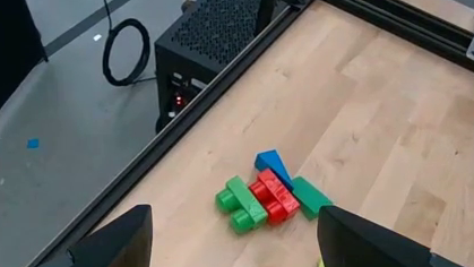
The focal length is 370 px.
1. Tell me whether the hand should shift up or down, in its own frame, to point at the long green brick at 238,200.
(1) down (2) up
1
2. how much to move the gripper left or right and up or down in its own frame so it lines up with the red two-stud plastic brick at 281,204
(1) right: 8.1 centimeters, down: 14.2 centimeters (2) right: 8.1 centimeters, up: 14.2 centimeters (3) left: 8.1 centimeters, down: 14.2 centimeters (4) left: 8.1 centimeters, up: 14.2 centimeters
1
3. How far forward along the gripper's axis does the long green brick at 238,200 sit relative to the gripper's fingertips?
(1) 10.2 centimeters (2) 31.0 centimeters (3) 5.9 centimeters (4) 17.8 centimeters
2
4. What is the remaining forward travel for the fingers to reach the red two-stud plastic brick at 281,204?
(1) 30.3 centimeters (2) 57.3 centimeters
1
